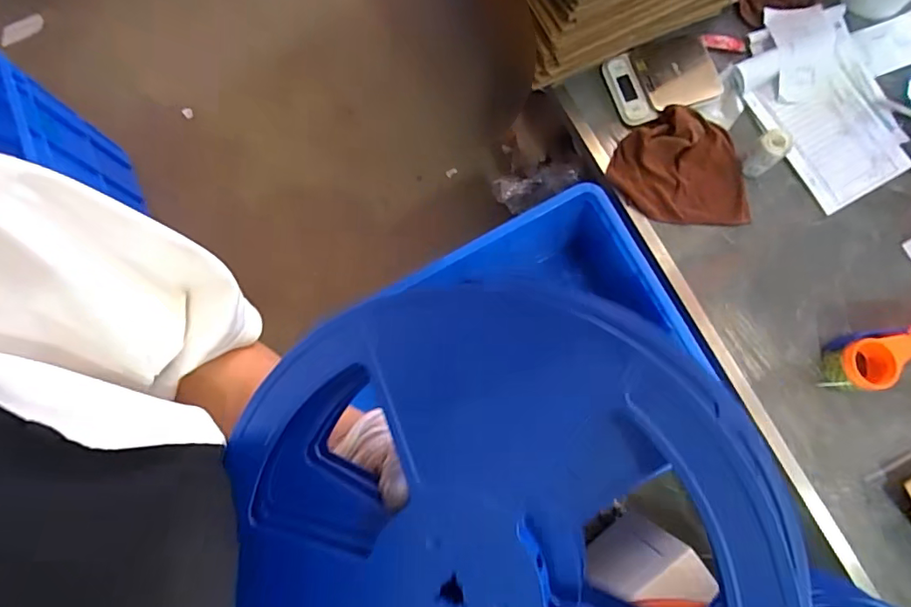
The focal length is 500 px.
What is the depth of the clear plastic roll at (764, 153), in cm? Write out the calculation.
Opposite edges: (743, 174), (789, 135)
True size ≈ 10.6 cm
Apparent size = √((789 − 743)² + (174 − 135)²) = 60 px
Depth = focal length × true size / apparent size = 500 × 10.6 / 60 = 88.3 cm
